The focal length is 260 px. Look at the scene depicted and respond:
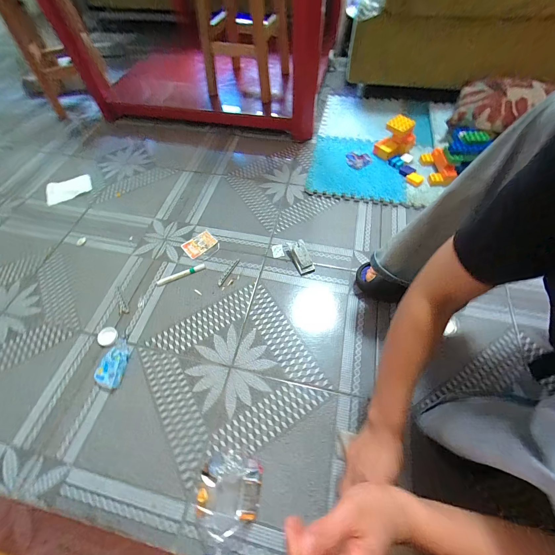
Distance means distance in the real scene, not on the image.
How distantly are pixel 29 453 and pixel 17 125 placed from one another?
120.8 cm

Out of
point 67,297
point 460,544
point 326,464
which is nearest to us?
point 460,544

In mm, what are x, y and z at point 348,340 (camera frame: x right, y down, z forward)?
(162, 144, 597)

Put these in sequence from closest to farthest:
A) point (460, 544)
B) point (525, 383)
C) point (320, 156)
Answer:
point (460, 544)
point (525, 383)
point (320, 156)

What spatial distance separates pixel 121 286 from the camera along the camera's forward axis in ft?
2.257

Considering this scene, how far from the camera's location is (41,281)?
693mm

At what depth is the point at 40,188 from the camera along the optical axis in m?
0.875

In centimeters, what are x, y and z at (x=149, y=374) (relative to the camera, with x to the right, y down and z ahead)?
(-27.7, 20.9, 56.8)

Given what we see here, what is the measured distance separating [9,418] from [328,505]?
0.636 meters

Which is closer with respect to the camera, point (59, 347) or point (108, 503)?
point (108, 503)

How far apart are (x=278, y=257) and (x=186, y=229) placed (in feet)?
0.967

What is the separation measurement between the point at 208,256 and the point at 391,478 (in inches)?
24.01

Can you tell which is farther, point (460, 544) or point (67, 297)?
point (67, 297)

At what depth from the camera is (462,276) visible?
308 millimetres

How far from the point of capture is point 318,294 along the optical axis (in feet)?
2.172

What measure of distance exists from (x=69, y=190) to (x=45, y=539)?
0.873 m

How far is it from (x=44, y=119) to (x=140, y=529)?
1.430 metres

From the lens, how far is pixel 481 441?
28.5 centimetres

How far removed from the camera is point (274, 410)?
0.526 meters

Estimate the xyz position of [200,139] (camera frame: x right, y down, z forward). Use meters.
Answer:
(-0.315, -0.563, 1.074)

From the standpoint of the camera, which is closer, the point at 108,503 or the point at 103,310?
the point at 108,503

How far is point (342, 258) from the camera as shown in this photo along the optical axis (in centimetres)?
71.9

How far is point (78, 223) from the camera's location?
0.799 meters
